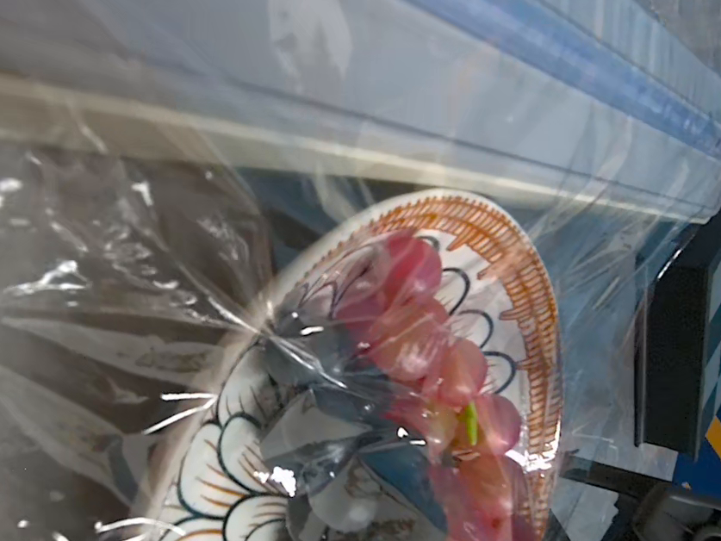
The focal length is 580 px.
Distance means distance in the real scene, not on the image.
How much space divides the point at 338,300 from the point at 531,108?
5.8 cm

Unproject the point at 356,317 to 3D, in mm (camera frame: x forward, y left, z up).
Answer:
(152, 2, -12)

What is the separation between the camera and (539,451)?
0.237 metres

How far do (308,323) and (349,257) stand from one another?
19 mm

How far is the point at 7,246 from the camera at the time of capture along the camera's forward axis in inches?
4.23

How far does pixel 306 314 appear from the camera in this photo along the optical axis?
0.143 m

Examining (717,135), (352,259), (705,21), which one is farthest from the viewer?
(705,21)

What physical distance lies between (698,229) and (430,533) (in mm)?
361

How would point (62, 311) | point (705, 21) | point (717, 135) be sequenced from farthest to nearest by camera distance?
point (705, 21), point (717, 135), point (62, 311)

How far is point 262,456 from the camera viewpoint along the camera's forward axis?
6.45 inches

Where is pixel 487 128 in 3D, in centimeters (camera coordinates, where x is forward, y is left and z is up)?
(12.7, -2.4, 2.6)

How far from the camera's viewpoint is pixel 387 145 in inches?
4.08

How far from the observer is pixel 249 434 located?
162 millimetres

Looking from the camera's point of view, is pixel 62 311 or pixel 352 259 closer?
pixel 62 311

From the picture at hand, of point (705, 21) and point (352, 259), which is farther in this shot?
point (705, 21)

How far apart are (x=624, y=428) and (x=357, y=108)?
0.434 m

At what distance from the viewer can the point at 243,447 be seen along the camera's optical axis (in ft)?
0.528

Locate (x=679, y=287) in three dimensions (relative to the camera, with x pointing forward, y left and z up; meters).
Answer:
(0.422, -0.198, -0.013)

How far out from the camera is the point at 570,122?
6.14 inches

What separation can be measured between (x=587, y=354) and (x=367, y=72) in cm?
32.1

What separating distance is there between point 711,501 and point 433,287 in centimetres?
9.7

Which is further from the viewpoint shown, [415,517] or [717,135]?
[717,135]

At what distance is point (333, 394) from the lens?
0.492 feet
